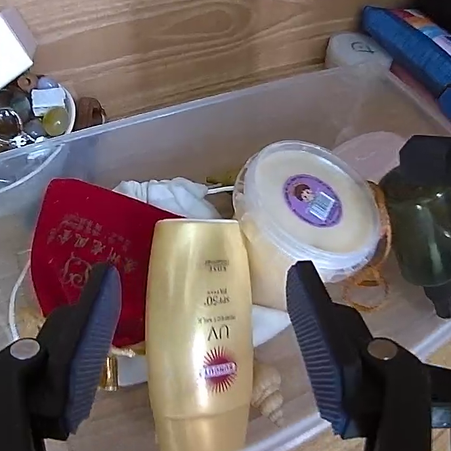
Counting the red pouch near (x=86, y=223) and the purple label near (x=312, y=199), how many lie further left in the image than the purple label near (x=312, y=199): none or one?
One

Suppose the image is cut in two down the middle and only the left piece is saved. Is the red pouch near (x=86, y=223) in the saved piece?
Yes

